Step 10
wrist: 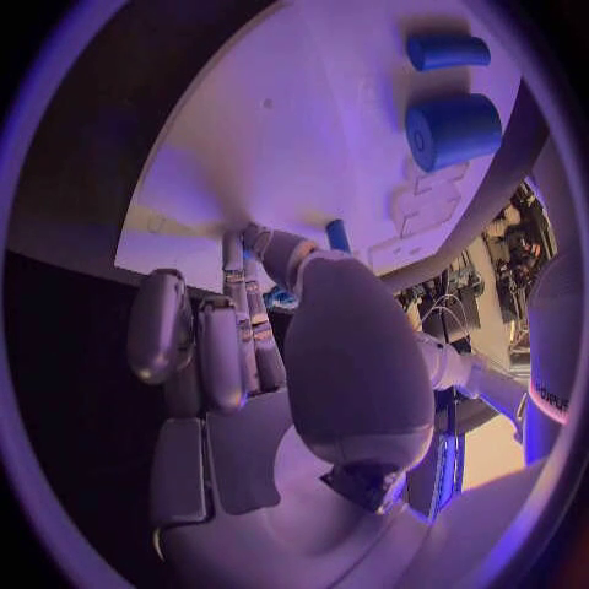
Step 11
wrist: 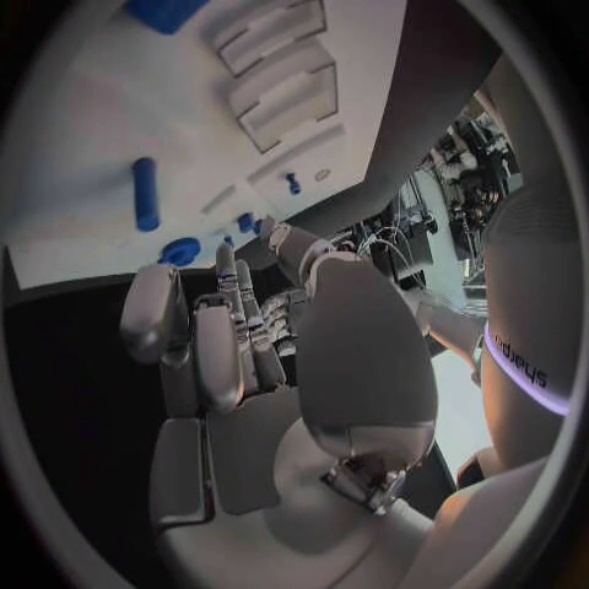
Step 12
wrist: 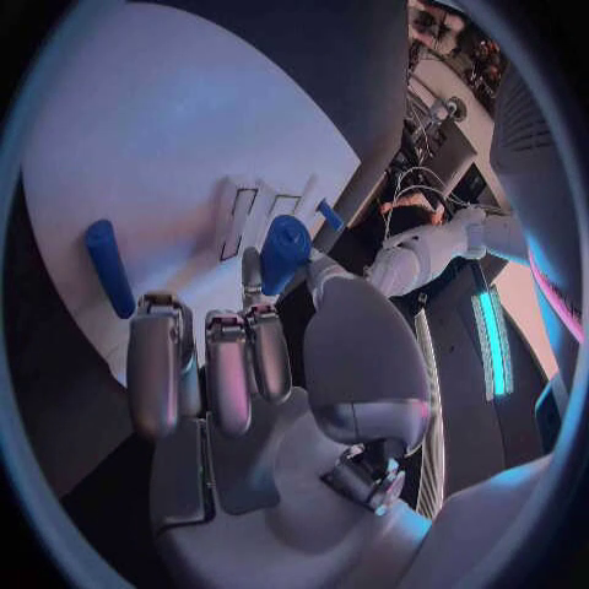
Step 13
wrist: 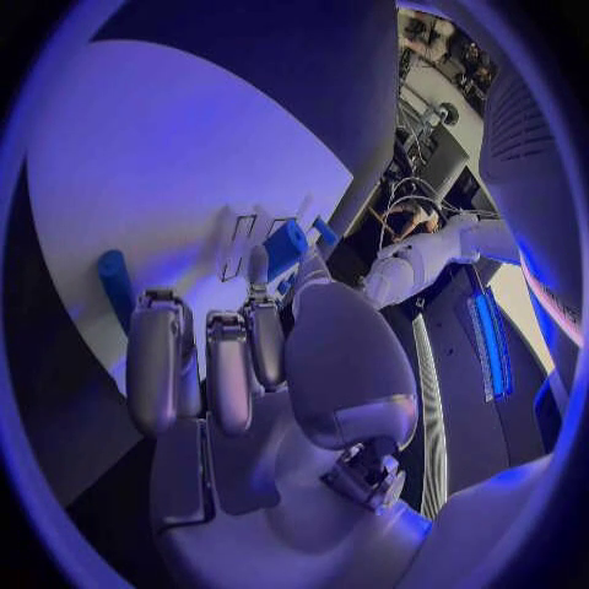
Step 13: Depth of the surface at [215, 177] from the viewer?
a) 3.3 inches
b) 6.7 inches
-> a) 3.3 inches
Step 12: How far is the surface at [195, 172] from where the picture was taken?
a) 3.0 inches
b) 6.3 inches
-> a) 3.0 inches
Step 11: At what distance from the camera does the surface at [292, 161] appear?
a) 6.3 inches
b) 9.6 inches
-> a) 6.3 inches
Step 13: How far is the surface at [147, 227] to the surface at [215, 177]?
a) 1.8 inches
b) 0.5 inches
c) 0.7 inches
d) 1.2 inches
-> a) 1.8 inches
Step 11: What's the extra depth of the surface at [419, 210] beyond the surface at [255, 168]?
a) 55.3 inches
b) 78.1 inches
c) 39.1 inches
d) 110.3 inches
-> c) 39.1 inches
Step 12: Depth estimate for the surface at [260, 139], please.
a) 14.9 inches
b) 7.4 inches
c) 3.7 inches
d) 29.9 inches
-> c) 3.7 inches
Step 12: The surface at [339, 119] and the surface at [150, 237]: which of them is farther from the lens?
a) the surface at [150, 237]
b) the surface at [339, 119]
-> b) the surface at [339, 119]
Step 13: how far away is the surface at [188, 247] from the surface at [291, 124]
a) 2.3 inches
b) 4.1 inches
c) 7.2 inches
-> b) 4.1 inches
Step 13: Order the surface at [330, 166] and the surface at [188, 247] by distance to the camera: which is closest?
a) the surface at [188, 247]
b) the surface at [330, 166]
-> a) the surface at [188, 247]
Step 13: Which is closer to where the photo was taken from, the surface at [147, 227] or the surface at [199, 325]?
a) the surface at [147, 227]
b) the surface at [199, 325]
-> a) the surface at [147, 227]
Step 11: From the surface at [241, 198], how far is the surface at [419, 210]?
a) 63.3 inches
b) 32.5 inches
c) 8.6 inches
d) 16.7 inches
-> a) 63.3 inches
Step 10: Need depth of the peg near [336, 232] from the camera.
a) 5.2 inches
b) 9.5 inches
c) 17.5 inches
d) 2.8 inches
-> a) 5.2 inches
